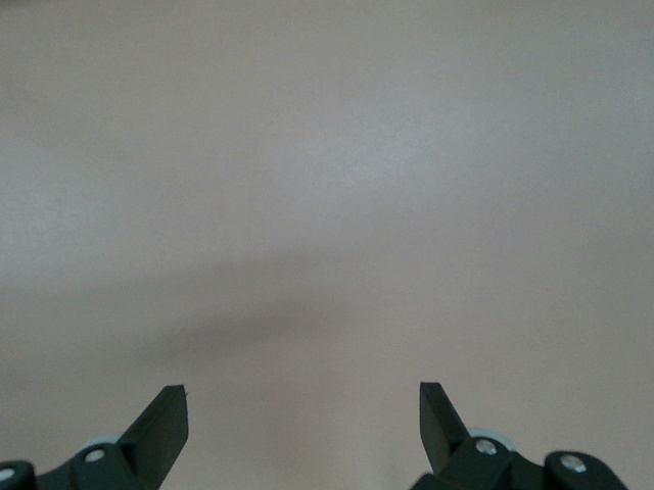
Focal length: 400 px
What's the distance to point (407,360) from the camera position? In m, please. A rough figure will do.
0.65m

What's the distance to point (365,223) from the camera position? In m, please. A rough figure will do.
0.62m

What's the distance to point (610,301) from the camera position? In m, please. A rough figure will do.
0.63m

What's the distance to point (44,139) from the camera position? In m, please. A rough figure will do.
0.60m

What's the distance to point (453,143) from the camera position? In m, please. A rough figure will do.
0.60m

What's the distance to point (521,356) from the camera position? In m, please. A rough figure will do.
0.65m

